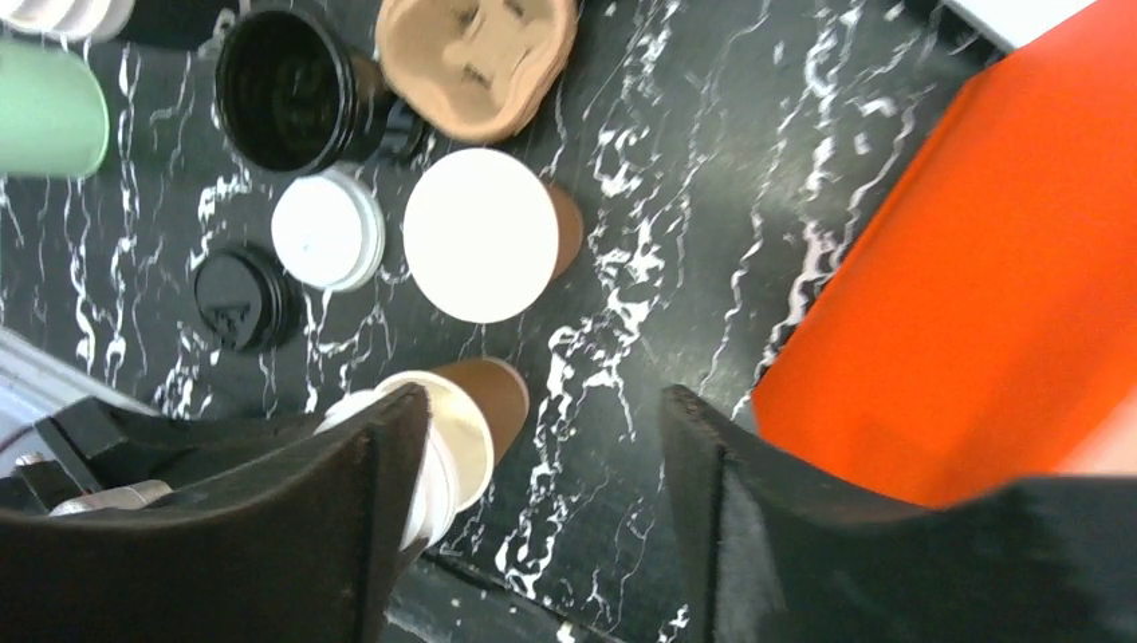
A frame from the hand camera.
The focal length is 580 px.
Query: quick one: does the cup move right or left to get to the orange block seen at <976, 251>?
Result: Right.
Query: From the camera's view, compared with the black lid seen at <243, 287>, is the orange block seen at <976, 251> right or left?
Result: Right.
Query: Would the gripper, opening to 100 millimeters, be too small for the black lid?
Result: No.
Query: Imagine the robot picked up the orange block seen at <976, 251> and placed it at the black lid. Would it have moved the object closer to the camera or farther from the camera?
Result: Farther.
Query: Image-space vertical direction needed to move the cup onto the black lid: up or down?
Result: Down.
